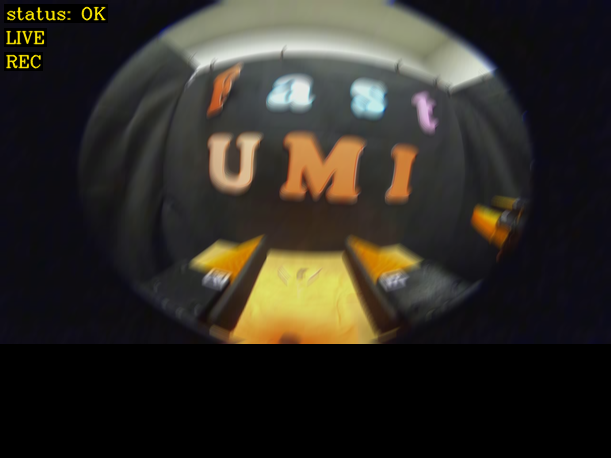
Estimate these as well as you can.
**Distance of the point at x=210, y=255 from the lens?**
Maybe 22.1 inches.

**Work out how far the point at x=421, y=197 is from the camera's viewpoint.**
Maybe 27.6 inches.

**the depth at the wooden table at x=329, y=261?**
26.0 inches from the camera.

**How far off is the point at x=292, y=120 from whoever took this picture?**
I'd estimate 27.2 inches.

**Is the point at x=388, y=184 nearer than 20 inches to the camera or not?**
No.

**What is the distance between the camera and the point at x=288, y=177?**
About 27.7 inches.

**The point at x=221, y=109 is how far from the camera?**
Depth: 27.2 inches.

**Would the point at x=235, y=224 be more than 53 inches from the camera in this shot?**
No.

